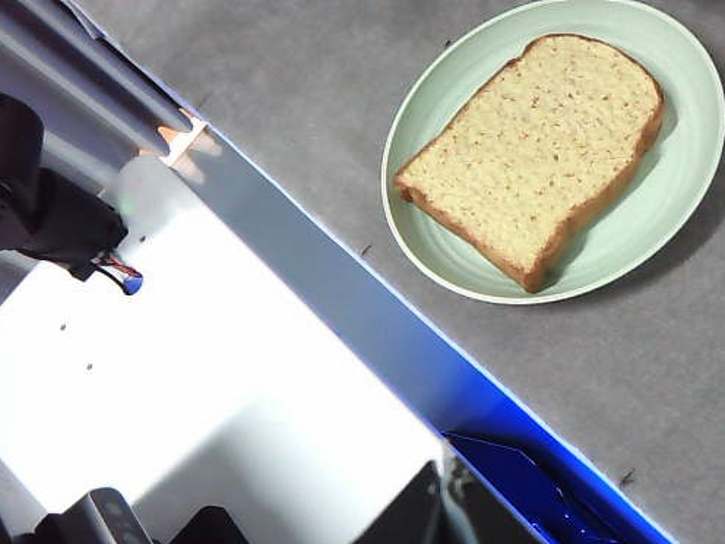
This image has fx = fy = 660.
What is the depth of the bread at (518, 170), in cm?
38.1
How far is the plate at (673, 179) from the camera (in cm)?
36.3
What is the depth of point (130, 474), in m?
0.448
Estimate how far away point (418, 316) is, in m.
0.408
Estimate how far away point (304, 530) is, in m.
0.391
